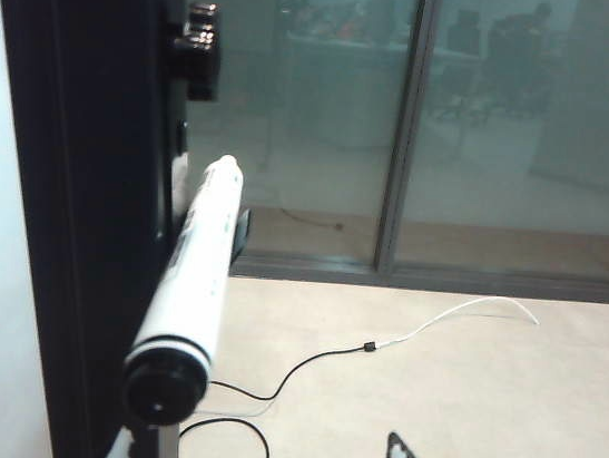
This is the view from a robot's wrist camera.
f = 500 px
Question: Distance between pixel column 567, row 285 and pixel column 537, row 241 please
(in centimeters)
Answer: 22.8 centimeters

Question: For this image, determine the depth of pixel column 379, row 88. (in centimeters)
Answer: 169.6 centimeters

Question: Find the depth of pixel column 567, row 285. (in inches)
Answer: 78.0 inches

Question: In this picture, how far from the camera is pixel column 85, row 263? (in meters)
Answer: 0.126 meters

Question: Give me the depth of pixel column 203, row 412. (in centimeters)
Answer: 124.6 centimeters

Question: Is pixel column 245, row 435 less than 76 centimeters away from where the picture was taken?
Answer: no

